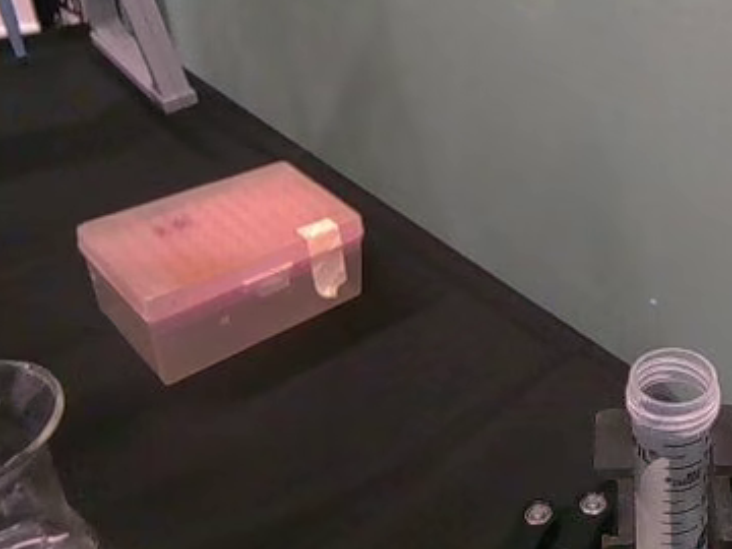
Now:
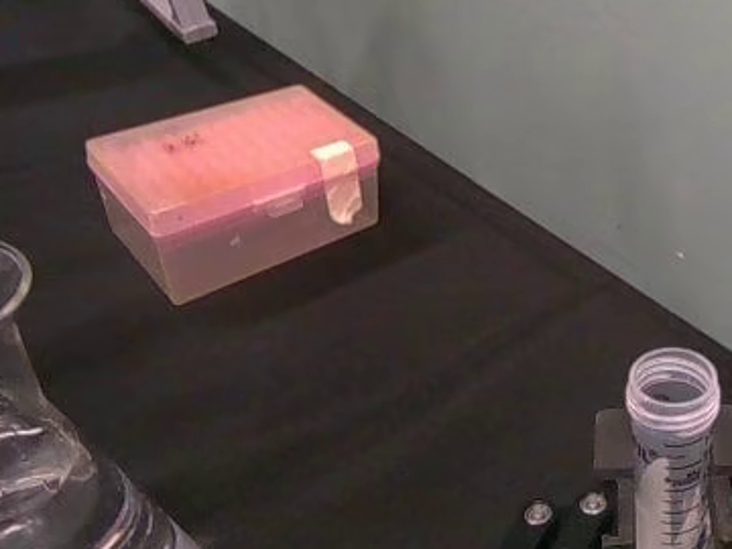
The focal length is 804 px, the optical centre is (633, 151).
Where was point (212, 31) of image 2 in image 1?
[192, 100]
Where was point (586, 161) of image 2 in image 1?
[559, 211]
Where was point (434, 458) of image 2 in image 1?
[422, 530]
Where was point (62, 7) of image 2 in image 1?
[41, 77]
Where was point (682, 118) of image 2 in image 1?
[652, 171]
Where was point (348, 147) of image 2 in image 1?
[333, 224]
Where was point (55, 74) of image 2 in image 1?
[37, 148]
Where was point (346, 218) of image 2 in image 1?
[331, 292]
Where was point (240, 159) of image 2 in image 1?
[229, 240]
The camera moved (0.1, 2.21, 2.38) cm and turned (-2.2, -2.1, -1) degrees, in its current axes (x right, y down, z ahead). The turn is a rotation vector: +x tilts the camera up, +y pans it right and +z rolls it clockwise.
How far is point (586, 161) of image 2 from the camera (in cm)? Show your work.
Same point in image 1: (559, 211)
Lens distortion: small
Without the rotation = (559, 211) rotated by (2.2, 2.1, 1) degrees = (588, 179)
Shift in y = 179 - 161 = 18 px
Pixels from centre = 179 - 151 = 28 px
Depth = (focal length * move down - pixels from centre * move ahead) / shift = (804 * 2.21 - 28 * 2.38) / 18 = (1776.84 - 66.64) / 18 = 1710.2 / 18 = 95.0 cm
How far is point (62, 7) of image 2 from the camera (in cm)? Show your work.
Same point in image 1: (41, 77)
Lens distortion: too large to triangulate
Depth ~ 62.8 cm
